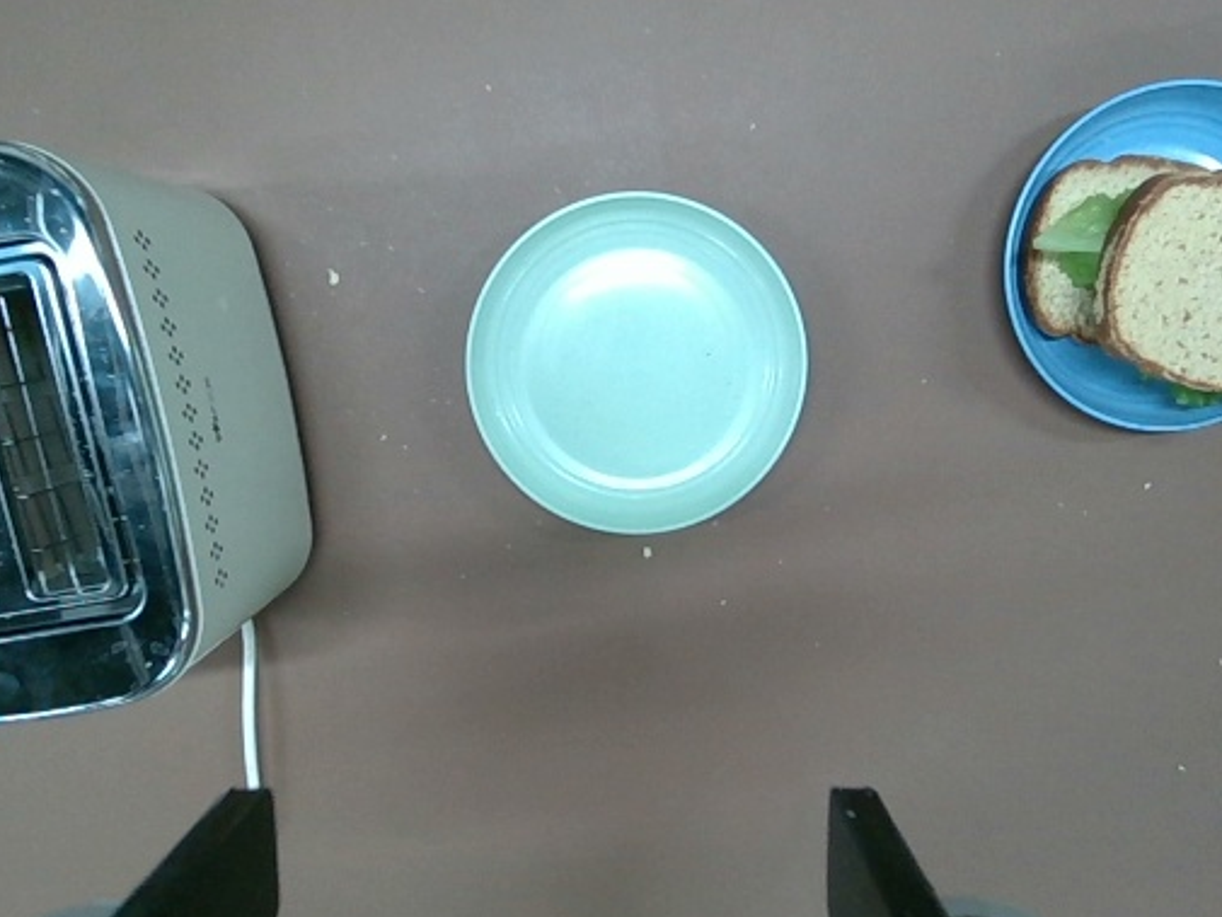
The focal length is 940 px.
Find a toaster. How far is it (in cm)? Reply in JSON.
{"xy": [71, 480], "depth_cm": 40.8}
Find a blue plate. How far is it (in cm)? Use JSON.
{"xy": [1201, 122], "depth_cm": 54.1}
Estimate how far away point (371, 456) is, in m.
0.580
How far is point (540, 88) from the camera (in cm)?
54.5
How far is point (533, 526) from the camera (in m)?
0.586
